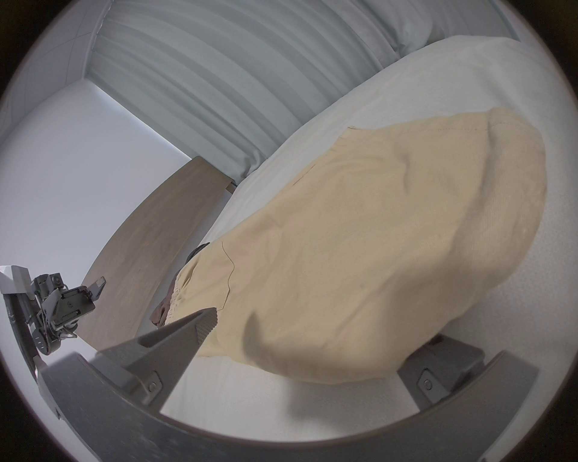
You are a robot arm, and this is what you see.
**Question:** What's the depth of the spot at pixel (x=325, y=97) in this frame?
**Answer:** 0.738 m.

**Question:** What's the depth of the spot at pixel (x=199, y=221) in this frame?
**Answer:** 0.991 m.

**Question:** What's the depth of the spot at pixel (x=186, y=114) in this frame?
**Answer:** 0.872 m.

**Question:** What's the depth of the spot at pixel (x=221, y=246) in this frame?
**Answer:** 0.206 m.

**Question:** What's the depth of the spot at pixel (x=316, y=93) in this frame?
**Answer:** 0.727 m.

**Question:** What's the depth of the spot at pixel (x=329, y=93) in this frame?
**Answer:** 0.707 m.

